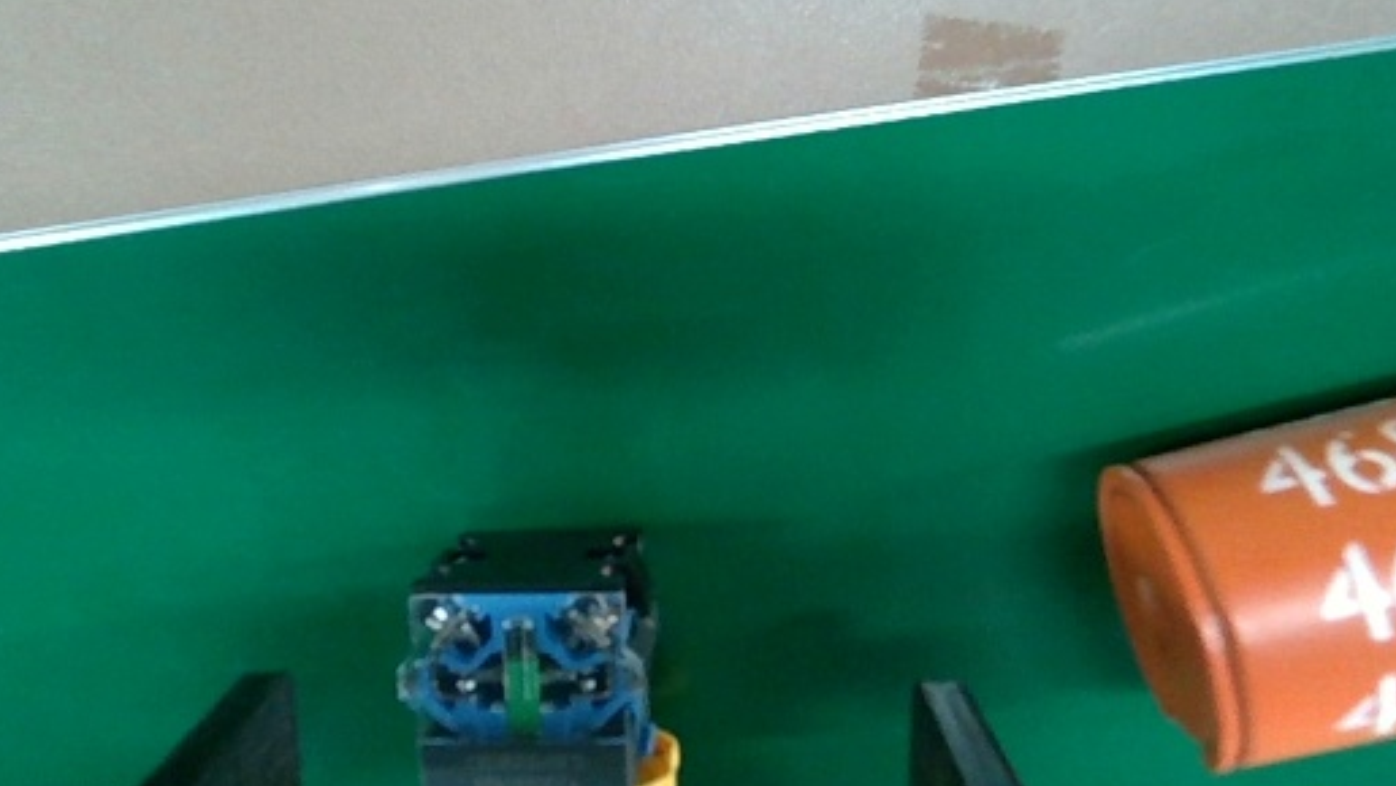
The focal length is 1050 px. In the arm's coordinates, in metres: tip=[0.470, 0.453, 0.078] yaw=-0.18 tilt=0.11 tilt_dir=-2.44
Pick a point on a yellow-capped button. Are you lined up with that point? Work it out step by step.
Yellow-capped button: at (516, 689)
Where the gripper would land: (612, 708)
Error right in the picture ≈ -0.011 m
Error up in the picture ≈ 0.014 m
Picture right, in the arm's axes = (cos(yaw), sin(yaw)) = (cos(-0.18), sin(-0.18)) = (0.984, -0.179)
Picture up, in the arm's axes = (-sin(yaw), cos(yaw)) = (0.179, 0.984)
Move = error right × picture right + error up × picture up = -0.011 × (0.984, -0.179) + 0.014 × (0.179, 0.984) = (-0.008, 0.016) m
New position = tip + move = (0.470, 0.453) + (-0.008, 0.016) = (0.462, 0.469) m
Length of the move = √((-0.008)² + 0.016²) = 0.018 m
Lined up (within 0.02 m)? 0.018 < 0.02, so yes
